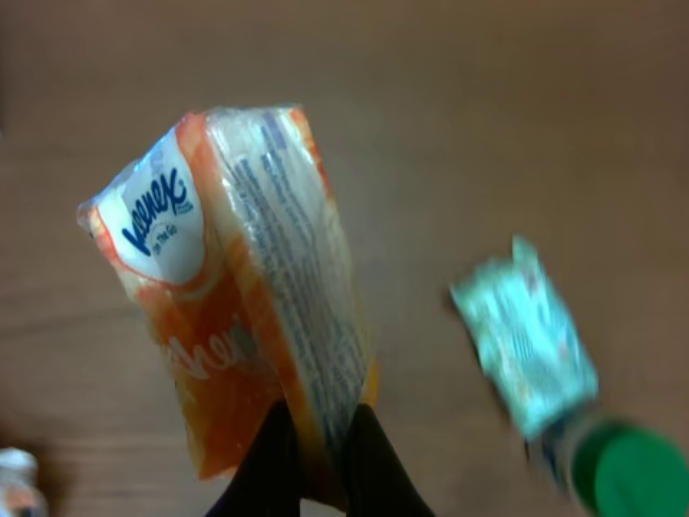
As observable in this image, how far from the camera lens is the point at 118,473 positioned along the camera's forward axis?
332 mm

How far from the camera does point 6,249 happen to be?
34.1 cm

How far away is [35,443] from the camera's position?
1.074 feet

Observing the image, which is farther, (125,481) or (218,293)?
(125,481)

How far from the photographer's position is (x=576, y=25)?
1.412ft

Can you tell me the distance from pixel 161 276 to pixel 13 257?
1.062 feet

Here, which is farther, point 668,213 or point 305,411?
point 668,213

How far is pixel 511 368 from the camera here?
1.167ft

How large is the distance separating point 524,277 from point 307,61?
25.3cm

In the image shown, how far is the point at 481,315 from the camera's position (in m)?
0.357

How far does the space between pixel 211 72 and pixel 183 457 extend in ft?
0.990

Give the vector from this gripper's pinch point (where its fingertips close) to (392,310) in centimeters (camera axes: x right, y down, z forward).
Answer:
(4.0, 0.7, 27.9)

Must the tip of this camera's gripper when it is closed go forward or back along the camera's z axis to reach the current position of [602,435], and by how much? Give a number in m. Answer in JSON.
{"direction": "forward", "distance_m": 0.218}

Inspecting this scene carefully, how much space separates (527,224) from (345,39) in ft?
0.730

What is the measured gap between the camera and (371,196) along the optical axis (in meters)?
0.383

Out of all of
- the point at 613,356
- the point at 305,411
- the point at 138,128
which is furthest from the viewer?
the point at 613,356

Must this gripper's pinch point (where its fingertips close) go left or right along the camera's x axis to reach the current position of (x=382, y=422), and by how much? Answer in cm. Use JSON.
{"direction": "right", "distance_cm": 3.1}

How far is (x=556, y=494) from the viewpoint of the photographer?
0.373 meters

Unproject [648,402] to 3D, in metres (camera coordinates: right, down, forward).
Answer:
(0.255, 0.121, 0.393)

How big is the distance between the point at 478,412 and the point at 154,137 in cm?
33.9

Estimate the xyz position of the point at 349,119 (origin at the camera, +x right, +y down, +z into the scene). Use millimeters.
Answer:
(4, -116, 389)

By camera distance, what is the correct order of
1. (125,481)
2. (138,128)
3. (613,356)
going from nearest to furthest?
(125,481)
(138,128)
(613,356)

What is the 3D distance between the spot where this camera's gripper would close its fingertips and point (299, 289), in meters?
0.032

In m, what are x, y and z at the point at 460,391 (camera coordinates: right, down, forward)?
(0.092, 0.106, 0.373)

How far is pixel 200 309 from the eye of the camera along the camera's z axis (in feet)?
0.310

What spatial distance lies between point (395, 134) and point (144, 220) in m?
0.329
